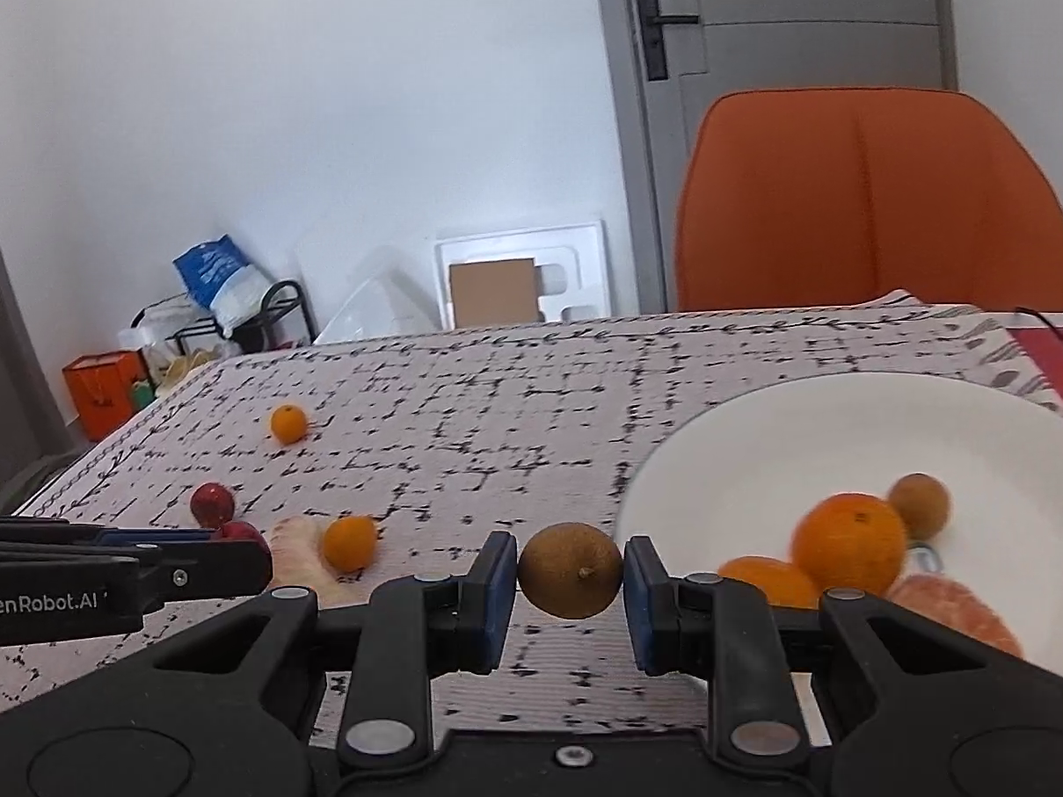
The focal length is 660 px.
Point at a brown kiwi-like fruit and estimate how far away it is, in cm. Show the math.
Location: (572, 566)
Edge pixels: (569, 523), (569, 619)
Span in the image = 619 - 523 = 96 px
Actual span: about 1.9 cm
Depth = focal length * actual span / span in the image = 660 * 1.9 / 96 = 13.1 cm
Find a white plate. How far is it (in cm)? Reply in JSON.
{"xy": [1051, 534], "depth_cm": 20.2}
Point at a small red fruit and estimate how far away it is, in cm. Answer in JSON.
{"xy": [211, 503], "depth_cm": 30.2}
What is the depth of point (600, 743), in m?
0.057
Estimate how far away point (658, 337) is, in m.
0.455
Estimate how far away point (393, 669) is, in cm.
7.0
